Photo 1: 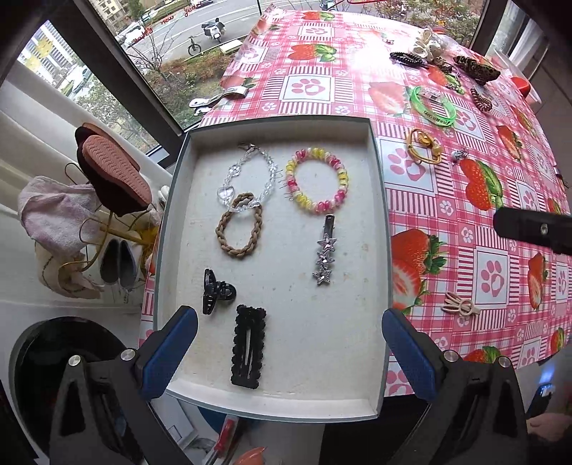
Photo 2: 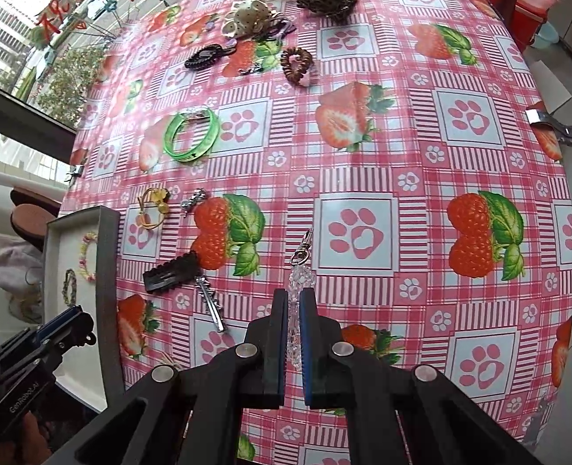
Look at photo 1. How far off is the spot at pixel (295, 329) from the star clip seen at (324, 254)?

The actual distance between the star clip seen at (324, 254) and the spot at pixel (295, 329) is close to 8 cm.

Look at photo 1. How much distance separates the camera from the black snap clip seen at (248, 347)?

Along the camera's viewing axis, the black snap clip seen at (248, 347) is 19 cm out.

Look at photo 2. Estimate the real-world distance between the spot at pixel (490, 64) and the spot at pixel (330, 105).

Going straight from the spot at pixel (490, 64) to the spot at pixel (330, 105) covers 23 cm.

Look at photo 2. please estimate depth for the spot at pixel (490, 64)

Seen from the camera, the spot at pixel (490, 64) lies at a depth of 21 cm.

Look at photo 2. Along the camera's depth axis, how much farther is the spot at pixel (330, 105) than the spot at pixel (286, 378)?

Depth-wise, the spot at pixel (330, 105) exceeds the spot at pixel (286, 378) by 4 cm.

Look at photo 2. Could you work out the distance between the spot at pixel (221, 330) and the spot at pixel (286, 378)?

Straight-line distance, the spot at pixel (221, 330) to the spot at pixel (286, 378): 8 cm.

